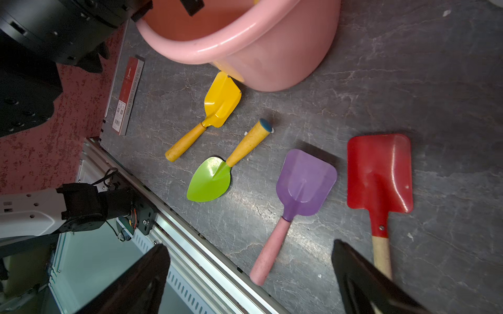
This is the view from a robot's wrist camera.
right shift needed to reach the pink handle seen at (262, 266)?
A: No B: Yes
B: Yes
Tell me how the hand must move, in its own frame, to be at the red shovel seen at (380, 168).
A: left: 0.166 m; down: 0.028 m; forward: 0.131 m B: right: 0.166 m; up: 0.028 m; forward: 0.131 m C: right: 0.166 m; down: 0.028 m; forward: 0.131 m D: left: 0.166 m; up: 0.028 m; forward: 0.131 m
C: right: 0.166 m; down: 0.028 m; forward: 0.131 m
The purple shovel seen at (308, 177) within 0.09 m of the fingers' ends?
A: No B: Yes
A: No
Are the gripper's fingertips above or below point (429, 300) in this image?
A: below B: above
B: above
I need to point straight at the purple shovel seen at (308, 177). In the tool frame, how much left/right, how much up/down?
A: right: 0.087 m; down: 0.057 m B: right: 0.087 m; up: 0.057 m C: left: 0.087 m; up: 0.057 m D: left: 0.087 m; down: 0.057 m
A: right: 0.087 m; down: 0.057 m
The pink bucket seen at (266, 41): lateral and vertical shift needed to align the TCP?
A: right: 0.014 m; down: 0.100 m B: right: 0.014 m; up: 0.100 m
B: right: 0.014 m; up: 0.100 m
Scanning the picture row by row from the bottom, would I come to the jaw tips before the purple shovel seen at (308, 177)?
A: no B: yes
B: yes
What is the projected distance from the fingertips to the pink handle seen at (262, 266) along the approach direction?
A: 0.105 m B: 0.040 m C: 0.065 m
A: 0.105 m
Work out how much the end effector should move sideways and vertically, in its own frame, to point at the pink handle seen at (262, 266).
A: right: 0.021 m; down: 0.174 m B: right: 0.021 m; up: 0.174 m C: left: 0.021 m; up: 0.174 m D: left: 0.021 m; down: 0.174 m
A: right: 0.021 m; down: 0.174 m
